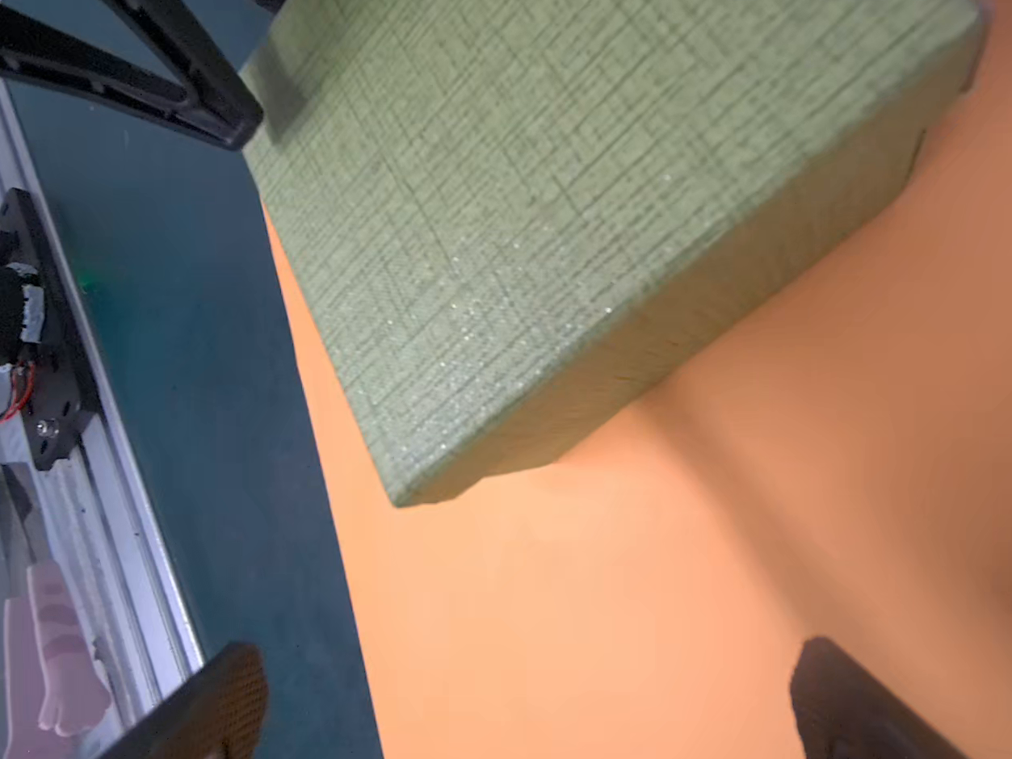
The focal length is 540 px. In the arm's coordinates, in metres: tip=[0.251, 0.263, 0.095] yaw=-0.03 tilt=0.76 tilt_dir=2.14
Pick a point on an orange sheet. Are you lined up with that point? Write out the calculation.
Orange sheet: at (955, 467)
Where the gripper would land if lowered vertically: (635, 585)
Gap right in the image ≈ 0.081 m
Gap up in the image ≈ 0.035 m
Image right, in the arm's axes = (cos(yaw), sin(yaw)) = (cos(-0.03), sin(-0.03)) = (1.000, -0.030)
Image up, in the arm's axes = (-sin(yaw), cos(yaw)) = (0.030, 1.000)
Move = gap right × image right + gap up × image up = 0.081 × (1.000, -0.030) + 0.035 × (0.030, 1.000) = (0.082, 0.033) m
New position = tip + move = (0.251, 0.263) + (0.082, 0.033) = (0.333, 0.296) m
Distance to move = √(0.082² + 0.033²) = 0.088 m
Lined up (within 0.02 m)? 0.088 ≥ 0.02, so no
